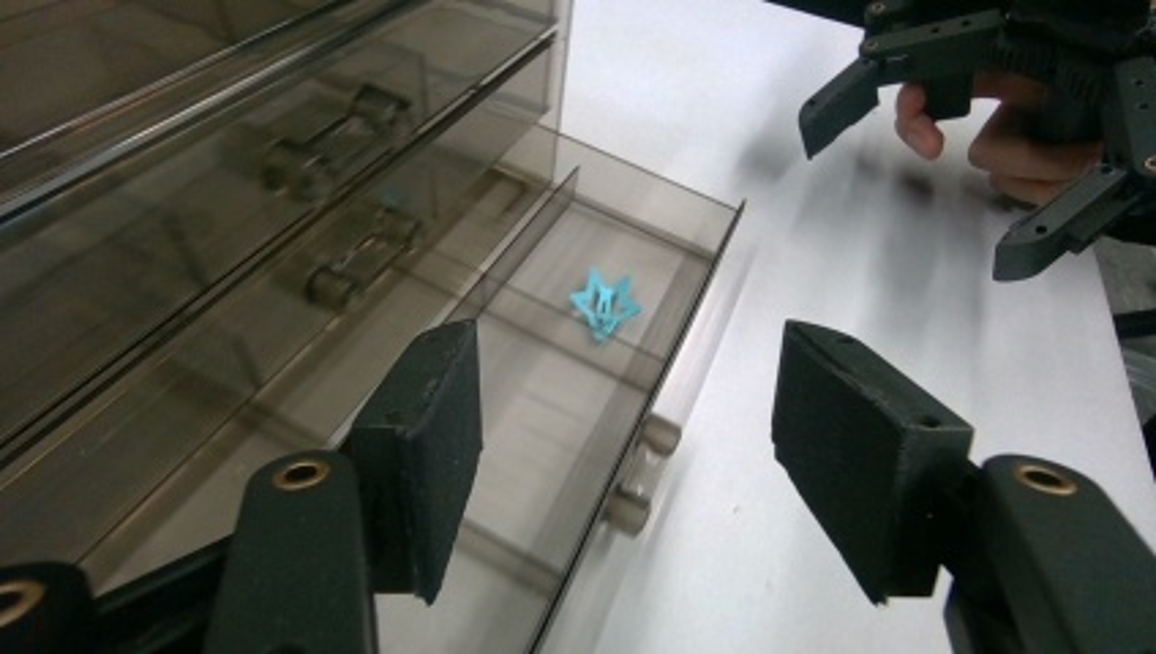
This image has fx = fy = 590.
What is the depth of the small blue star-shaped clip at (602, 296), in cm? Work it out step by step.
True span ≈ 2.1 cm
Opposite edges: (588, 279), (623, 321)
Span in pixels = sqrt((623 - 588)^2 + (321 - 279)^2) = 55 px
Depth = focal length * true span / span in pixels = 590 * 2.1 / 55 = 22.5 cm
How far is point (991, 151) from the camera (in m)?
0.263
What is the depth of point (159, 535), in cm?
14.7
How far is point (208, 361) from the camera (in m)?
0.118
